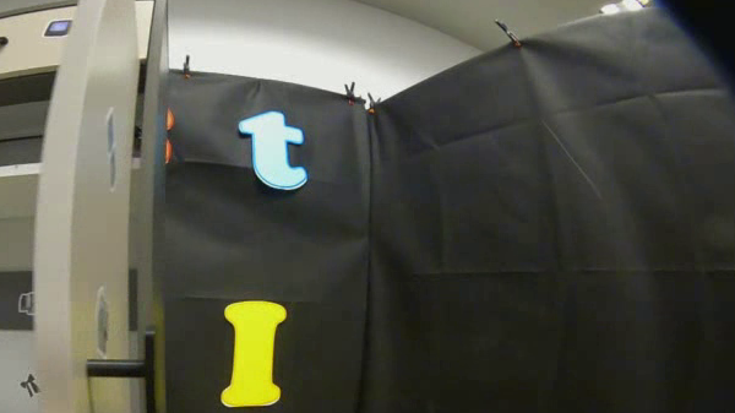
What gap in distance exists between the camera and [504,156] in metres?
0.915

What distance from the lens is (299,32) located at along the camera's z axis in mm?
1405

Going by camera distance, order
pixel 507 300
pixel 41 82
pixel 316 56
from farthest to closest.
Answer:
1. pixel 316 56
2. pixel 507 300
3. pixel 41 82

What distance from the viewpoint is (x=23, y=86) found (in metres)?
0.359

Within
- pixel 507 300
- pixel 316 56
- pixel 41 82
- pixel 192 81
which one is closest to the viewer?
pixel 41 82

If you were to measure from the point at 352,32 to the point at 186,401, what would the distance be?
168.4cm

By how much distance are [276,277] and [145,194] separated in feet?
2.256

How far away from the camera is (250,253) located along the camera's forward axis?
96.8 centimetres

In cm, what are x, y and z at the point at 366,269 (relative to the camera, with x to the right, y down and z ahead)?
(0.0, 20.9, 117.1)

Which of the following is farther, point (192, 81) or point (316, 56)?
point (316, 56)

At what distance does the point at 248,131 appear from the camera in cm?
106.9

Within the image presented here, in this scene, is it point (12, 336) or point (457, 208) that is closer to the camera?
point (12, 336)

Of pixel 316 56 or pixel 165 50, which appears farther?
pixel 316 56

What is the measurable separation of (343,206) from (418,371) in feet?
1.869

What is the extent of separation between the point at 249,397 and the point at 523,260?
775 mm

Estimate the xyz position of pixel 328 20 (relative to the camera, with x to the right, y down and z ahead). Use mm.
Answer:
(-68, -920, 1547)

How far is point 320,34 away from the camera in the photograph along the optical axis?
1464 millimetres

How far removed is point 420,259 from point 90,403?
95.9cm

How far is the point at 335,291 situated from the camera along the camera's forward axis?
42.64 inches

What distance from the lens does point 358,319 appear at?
1106 mm

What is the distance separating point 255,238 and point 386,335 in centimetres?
47.5

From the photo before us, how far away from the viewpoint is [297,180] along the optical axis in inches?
43.70

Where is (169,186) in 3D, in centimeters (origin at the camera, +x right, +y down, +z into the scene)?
(-48.5, -7.2, 89.6)
